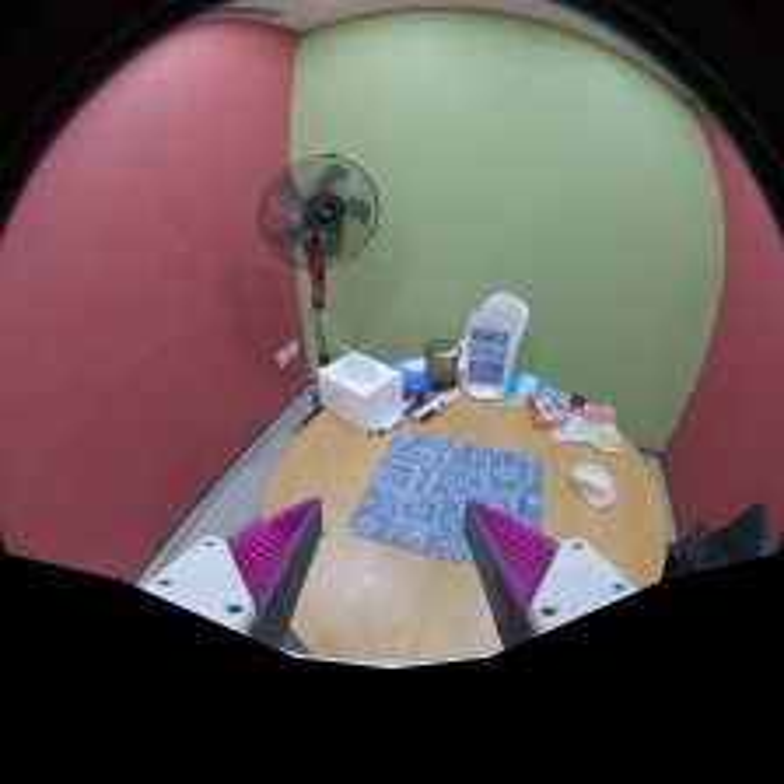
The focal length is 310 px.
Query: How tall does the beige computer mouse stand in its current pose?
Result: 39 millimetres
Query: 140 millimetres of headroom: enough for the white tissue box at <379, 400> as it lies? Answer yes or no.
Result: yes
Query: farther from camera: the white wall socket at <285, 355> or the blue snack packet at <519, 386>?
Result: the white wall socket
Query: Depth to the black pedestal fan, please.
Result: 881 millimetres
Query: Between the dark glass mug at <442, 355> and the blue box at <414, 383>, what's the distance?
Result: 110 millimetres
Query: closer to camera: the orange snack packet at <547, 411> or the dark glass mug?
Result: the orange snack packet
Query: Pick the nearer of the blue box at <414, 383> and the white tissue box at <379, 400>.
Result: the white tissue box
